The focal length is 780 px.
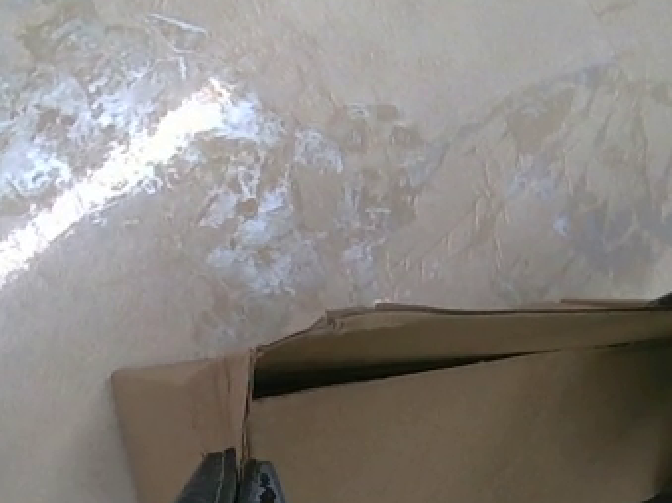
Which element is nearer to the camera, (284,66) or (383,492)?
(383,492)

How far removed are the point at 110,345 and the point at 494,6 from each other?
213 millimetres

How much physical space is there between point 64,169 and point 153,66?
0.159 ft

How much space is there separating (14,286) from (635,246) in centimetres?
26.0

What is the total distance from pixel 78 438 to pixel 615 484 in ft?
0.526

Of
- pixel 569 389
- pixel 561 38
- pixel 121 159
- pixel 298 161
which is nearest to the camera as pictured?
pixel 569 389

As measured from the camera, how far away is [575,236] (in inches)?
13.31

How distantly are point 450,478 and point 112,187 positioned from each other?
148mm

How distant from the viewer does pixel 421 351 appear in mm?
177

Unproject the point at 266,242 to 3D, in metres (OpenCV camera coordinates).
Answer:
(-0.025, -0.003, 0.277)

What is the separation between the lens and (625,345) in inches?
8.07

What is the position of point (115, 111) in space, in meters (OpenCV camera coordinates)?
(-0.074, -0.047, 0.262)

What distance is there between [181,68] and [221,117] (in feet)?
0.070

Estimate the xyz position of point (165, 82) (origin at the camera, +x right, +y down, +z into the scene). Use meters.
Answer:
(-0.059, -0.058, 0.271)

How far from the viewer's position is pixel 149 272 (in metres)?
0.257

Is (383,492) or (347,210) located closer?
(383,492)

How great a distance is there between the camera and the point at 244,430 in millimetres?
152

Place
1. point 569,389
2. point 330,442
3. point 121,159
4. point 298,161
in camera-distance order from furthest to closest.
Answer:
1. point 298,161
2. point 121,159
3. point 569,389
4. point 330,442

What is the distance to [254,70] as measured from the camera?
287 mm

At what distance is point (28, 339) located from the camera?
236mm

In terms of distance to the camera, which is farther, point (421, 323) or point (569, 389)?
point (569, 389)

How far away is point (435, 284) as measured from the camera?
0.997 feet

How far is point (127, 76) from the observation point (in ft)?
0.871
